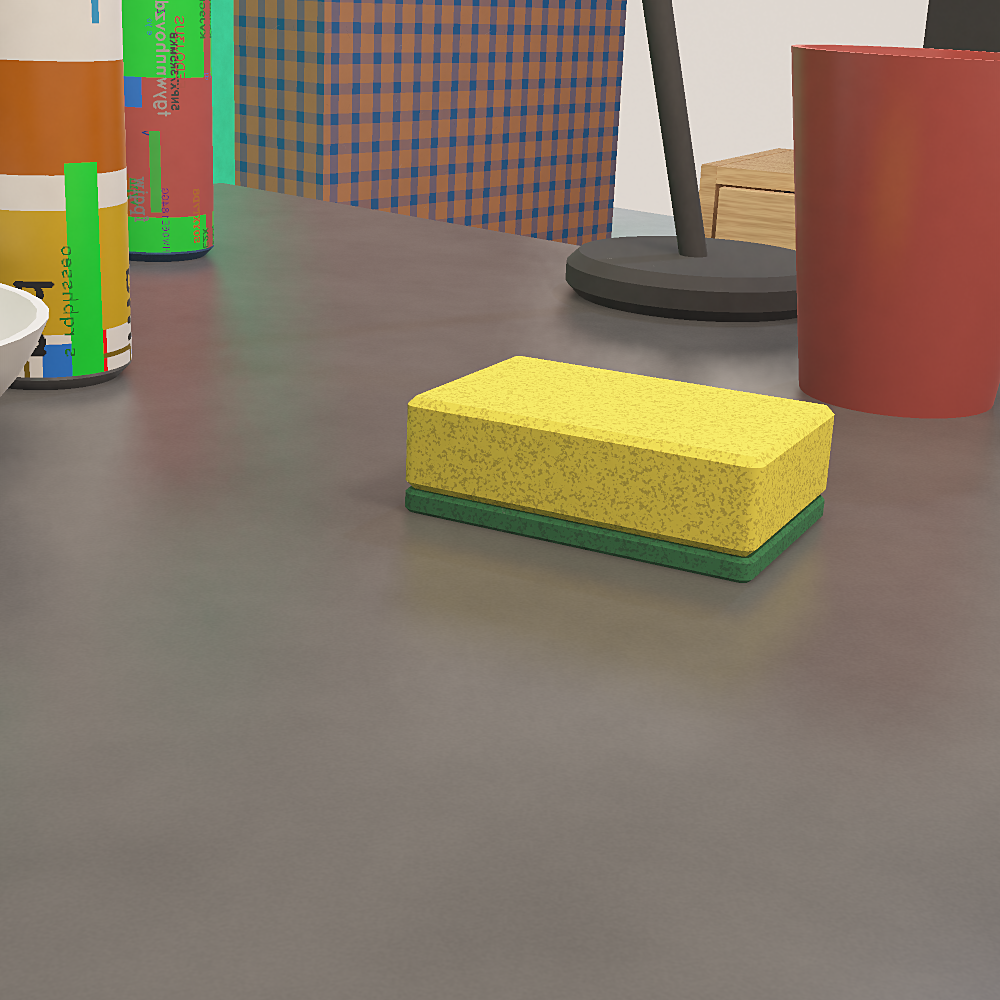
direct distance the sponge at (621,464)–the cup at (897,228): 168 mm
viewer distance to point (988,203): 473 mm
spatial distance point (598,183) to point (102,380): 1500 mm
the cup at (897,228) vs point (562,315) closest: The cup at (897,228)
